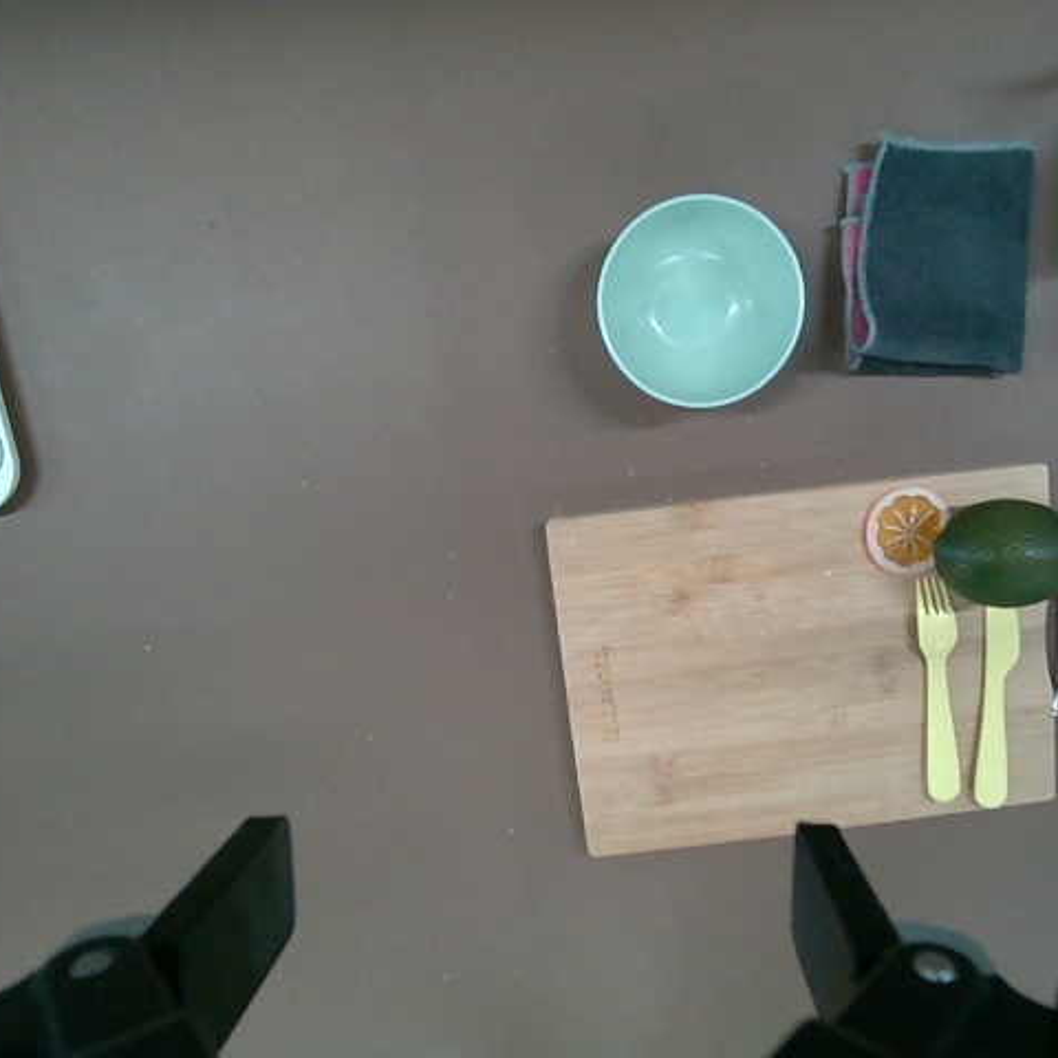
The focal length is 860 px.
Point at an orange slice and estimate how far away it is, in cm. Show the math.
Position in the image: (907, 516)
Opposite edges: (890, 572), (916, 488)
Size in the image = √((916 − 890)² + (572 − 488)²) = 88 px
Actual size ≈ 5.7 cm
Depth = focal length × actual size ÷ size in the image = 860 × 5.7 ÷ 88 = 55.7 cm
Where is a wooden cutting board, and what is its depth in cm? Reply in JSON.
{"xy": [746, 671], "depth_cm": 56.9}
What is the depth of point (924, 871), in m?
0.61
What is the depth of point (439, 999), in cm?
62.0
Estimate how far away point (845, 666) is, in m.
0.57
